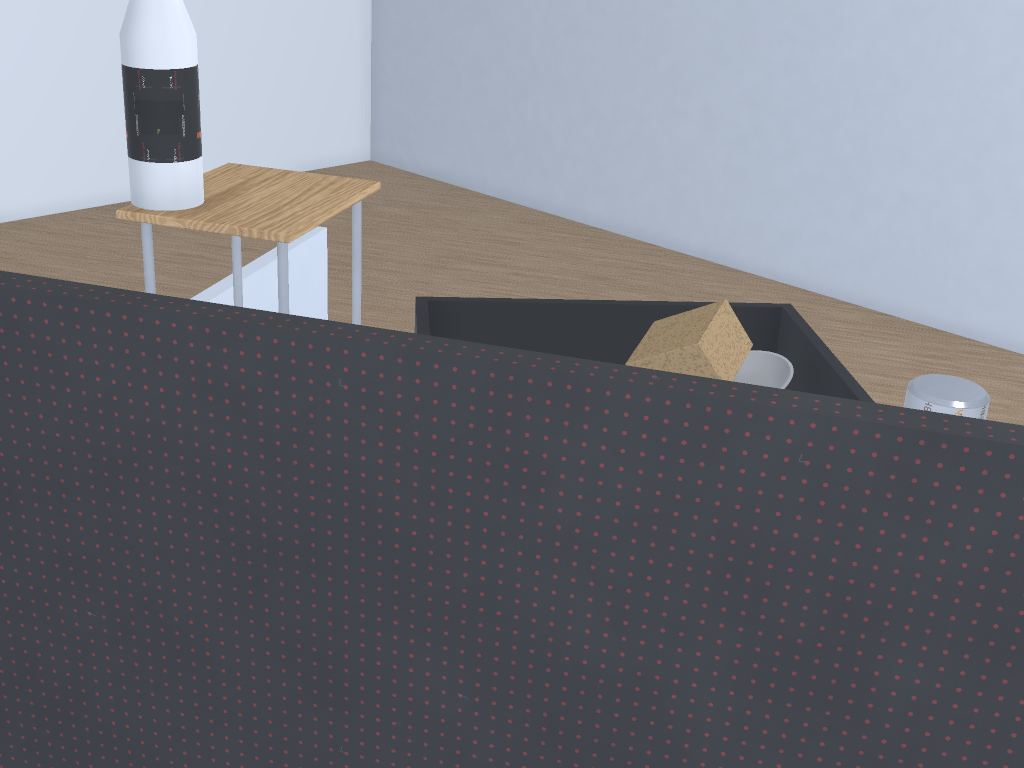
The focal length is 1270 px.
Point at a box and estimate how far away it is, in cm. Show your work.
Position in the image: (695, 343)
Opposite edges: (650, 328), (751, 343)
Size in the image = sqrt((751 - 650)**2 + (343 - 328)**2) = 102 px
Actual size ~ 9.6 cm
Depth = focal length * actual size / size in the image = 1270 * 9.6 / 102 = 119.5 cm
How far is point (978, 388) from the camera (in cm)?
118.3
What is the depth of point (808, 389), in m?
1.254
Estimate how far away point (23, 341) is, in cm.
59.2
